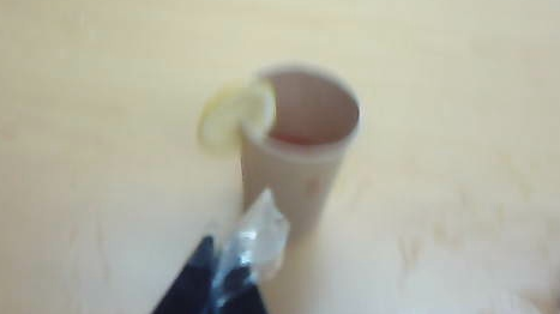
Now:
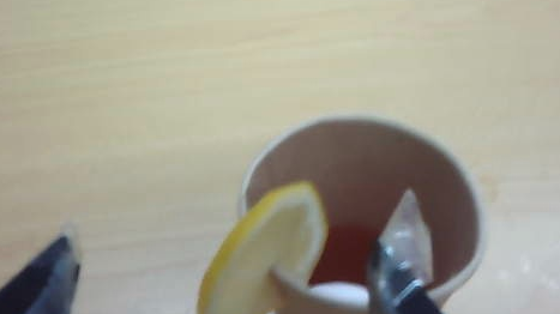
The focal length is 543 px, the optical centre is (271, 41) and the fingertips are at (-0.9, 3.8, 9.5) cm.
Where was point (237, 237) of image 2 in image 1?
[226, 96]
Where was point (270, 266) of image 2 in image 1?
[240, 121]
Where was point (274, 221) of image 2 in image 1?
[245, 96]
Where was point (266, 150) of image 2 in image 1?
[260, 73]
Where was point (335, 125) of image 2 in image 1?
[303, 74]
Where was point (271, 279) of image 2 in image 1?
[239, 131]
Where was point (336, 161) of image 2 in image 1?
[300, 96]
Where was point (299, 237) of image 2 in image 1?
[258, 113]
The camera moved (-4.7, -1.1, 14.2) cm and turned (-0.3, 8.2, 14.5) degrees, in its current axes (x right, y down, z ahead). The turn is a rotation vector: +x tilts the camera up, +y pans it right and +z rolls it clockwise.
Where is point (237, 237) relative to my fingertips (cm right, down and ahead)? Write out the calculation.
Same point in image 1: (226, 96)
Lens distortion: small
Corrected for the turn = (226, 96) rotated by (0.3, -8.2, -14.5) degrees = (162, 114)
Disparity in y = 114 - 237 = -123 px
Pixels from centre = 114 - 41 = 73 px
Depth = (focal length * move down - pixels from centre * move ahead) / disparity = (543 * (-1.1) - 73 * 14.2) / (-123) = (-597.3 - 1036.6) / (-123) = -1633.9 / (-123) = 13.3 cm
Right of the camera = (x - centre x) * depth / focal length = (237 - 271) * 13.3 / 543 = -0.8 cm
Down from the camera = (y - centre y) * depth / focal length = (237 - 41) * 13.3 / 543 = 4.8 cm
Offset = (right, down, depth) - fingertips = (-0.8, 4.8, 13.3) - (-0.9, 3.8, 9.5) = (0.1, 1.0, 3.8) cm
If I closed now, would that point be between the fingertips? no
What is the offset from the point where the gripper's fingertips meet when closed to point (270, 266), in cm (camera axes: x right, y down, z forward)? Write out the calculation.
Same point in image 1: (240, 121)
Lens distortion: small
Corrected for the turn = (240, 121) rotated by (0.3, -8.2, -14.5) degrees = (183, 135)
Disparity in y = 135 - 266 = -131 px
Pixels from centre = 135 - 41 = 94 px
Depth = (focal length * move down - pixels from centre * move ahead) / disparity = (543 * (-1.1) - 94 * 14.2) / (-131) = (-597.3 - 1334.8) / (-131) = -1932.1 / (-131) = 14.7 cm
Right of the camera = (x - centre x) * depth / focal length = (270 - 271) * 14.7 / 543 = 0.0 cm
Down from the camera = (y - centre y) * depth / focal length = (266 - 41) * 14.7 / 543 = 6.1 cm
Offset = (right, down, depth) - fingertips = (0.0, 6.1, 14.7) - (-0.9, 3.8, 9.5) = (0.9, 2.3, 5.2) cm
If I closed now, would that point be between the fingertips? no
